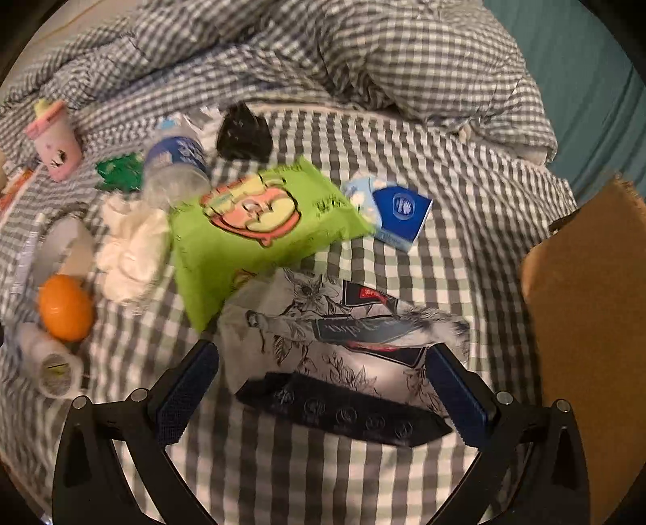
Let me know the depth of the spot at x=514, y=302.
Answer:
About 17.7 centimeters.
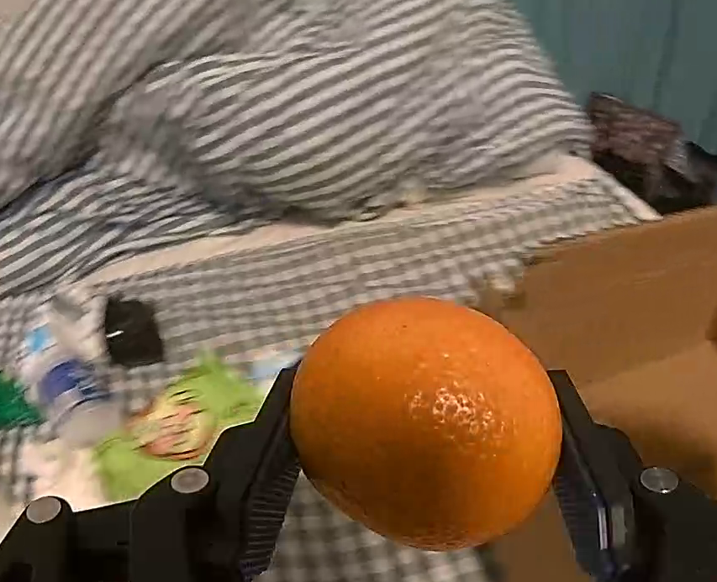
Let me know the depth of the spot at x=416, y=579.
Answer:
About 29.0 centimeters.
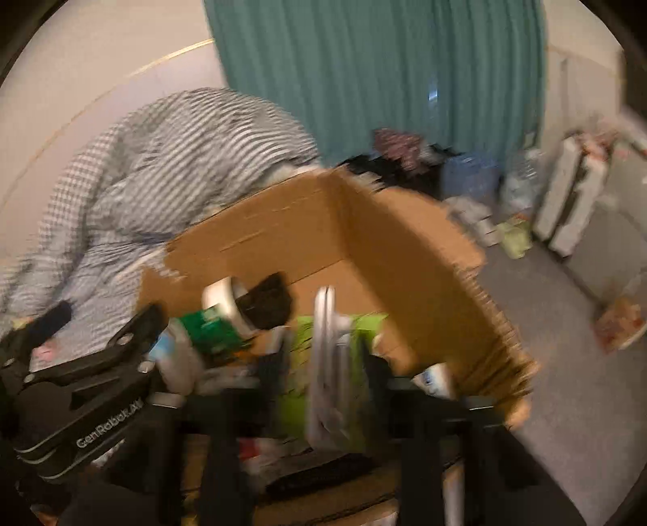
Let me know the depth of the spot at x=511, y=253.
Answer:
About 108.1 centimeters.
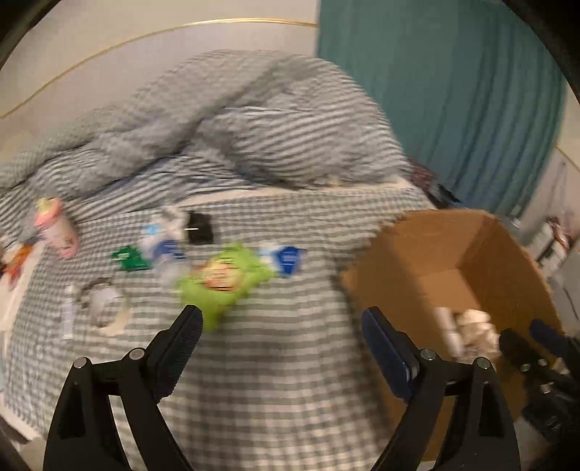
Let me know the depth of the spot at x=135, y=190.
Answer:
About 44.3 centimeters.
